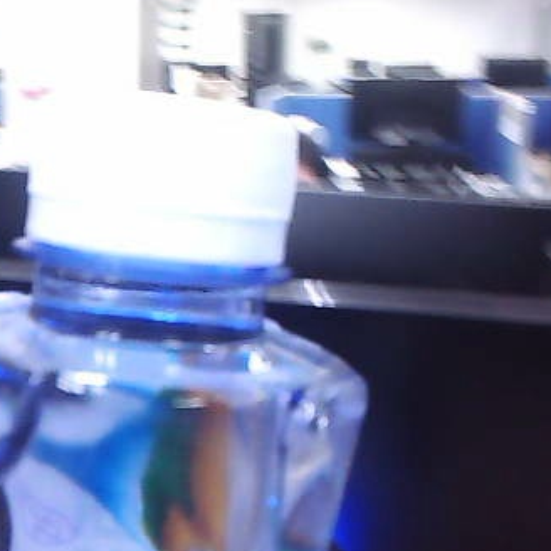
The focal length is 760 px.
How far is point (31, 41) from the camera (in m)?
4.770
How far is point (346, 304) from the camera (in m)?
0.498
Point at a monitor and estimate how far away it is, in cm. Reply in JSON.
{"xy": [388, 104], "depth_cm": 353.8}
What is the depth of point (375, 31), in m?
6.611
